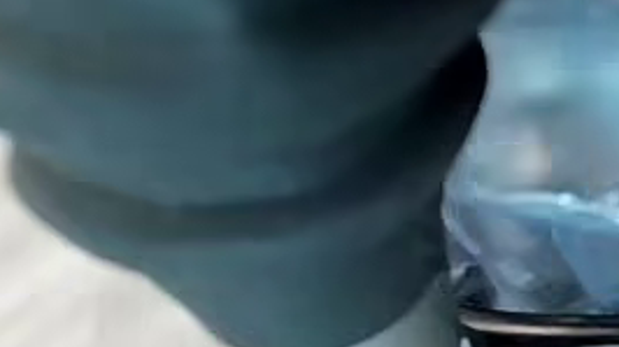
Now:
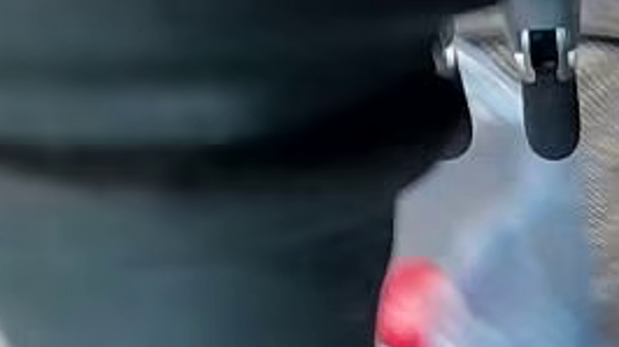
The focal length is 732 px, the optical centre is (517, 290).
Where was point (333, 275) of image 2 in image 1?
on the gripper
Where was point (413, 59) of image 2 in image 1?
on the gripper
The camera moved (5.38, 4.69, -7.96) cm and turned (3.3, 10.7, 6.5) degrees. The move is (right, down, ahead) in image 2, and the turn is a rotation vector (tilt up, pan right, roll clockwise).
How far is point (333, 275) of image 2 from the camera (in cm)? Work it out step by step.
Same point in image 1: it moves with the camera, so can't triangulate
Depth by eye ≈ 6.3 cm
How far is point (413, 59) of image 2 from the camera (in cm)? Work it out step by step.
Same point in image 1: it moves with the camera, so can't triangulate
Depth by eye ≈ 6.0 cm
